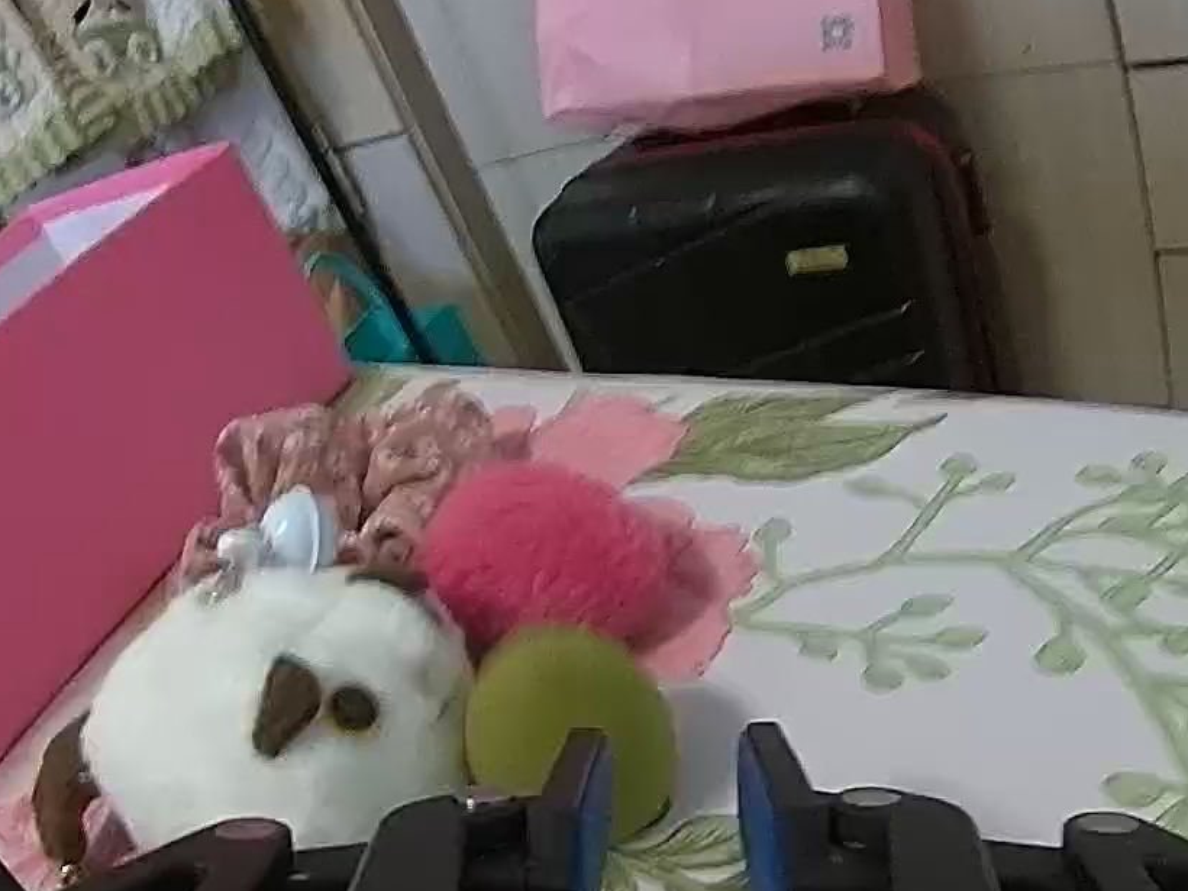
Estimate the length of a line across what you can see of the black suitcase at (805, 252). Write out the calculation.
Physical span ≈ 37.3 cm
Edges: (535, 252), (980, 252)
Span in pixels = 980 - 535 = 445 px
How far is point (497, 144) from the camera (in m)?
1.122
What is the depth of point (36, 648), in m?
0.315
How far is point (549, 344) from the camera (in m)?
1.451
